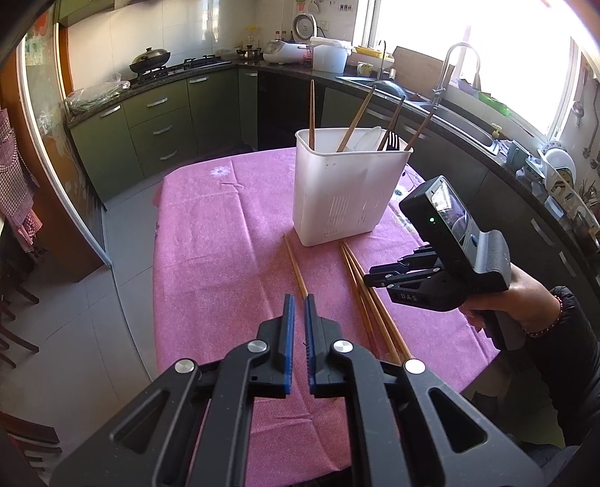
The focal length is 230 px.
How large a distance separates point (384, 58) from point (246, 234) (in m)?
1.465

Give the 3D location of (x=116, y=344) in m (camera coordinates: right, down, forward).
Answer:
(-0.887, 0.487, 0.790)

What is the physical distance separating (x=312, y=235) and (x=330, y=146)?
122 mm

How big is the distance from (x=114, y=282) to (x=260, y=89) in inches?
59.35

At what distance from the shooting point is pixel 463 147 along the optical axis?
59.0 centimetres

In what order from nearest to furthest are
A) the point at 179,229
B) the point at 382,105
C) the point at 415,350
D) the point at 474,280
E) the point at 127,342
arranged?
the point at 474,280 < the point at 415,350 < the point at 179,229 < the point at 382,105 < the point at 127,342

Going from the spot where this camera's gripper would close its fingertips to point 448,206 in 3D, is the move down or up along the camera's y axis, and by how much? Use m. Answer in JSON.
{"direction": "up", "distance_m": 0.069}

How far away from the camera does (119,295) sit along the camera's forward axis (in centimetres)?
95.9

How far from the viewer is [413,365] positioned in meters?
0.065

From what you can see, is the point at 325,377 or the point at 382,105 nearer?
the point at 325,377

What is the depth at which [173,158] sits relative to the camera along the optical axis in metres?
1.507

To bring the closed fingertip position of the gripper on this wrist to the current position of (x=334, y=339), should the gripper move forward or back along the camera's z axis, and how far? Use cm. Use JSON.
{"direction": "back", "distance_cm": 4.3}

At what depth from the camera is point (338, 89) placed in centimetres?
86.2

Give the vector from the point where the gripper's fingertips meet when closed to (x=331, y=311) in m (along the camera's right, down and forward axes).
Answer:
(0.042, 0.049, 0.150)

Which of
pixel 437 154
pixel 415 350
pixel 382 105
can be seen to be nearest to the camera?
pixel 415 350

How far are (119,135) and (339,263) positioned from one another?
1.635m

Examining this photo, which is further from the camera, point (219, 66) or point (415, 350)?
point (219, 66)

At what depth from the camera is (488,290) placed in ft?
0.469

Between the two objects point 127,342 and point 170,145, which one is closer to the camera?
point 127,342

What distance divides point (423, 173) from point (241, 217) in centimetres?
75.7

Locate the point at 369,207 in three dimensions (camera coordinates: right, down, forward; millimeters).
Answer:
(100, -54, 311)

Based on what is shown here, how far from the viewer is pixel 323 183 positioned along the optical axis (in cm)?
24.6

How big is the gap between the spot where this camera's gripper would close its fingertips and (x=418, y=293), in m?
0.124

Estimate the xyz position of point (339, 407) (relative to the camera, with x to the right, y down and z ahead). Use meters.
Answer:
(0.046, 0.178, 0.206)

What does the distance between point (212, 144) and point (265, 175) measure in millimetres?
1541

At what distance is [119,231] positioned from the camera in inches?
48.08

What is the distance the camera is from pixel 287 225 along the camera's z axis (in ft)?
1.201
